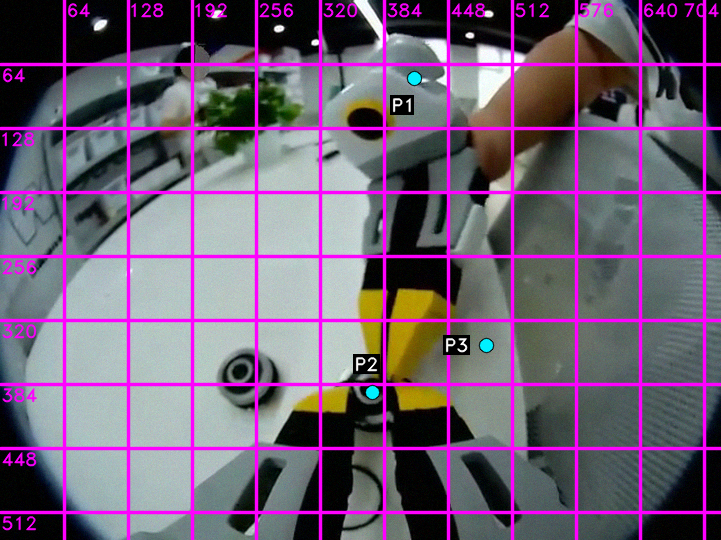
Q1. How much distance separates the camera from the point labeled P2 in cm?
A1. 12.5cm

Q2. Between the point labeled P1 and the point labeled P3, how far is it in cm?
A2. 18.1cm

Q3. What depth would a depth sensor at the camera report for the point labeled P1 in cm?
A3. 9.6cm

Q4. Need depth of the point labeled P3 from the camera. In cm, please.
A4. 15.4cm

